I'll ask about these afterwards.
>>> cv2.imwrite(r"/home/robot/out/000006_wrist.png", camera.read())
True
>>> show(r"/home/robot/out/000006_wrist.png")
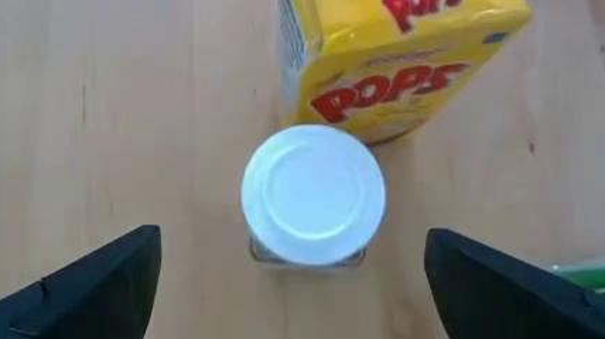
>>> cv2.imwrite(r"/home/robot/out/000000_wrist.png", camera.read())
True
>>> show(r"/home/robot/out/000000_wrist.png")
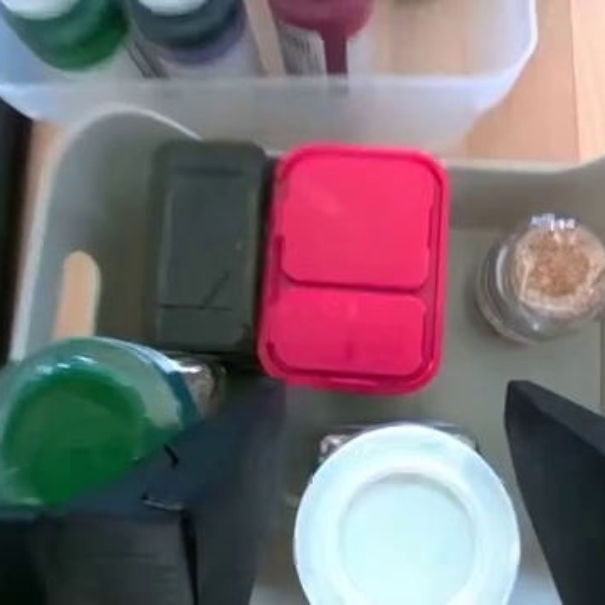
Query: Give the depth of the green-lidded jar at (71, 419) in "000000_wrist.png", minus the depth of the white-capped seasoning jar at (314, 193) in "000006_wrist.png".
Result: -3.1cm
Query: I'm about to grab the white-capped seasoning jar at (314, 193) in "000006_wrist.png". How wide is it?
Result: 4.5cm
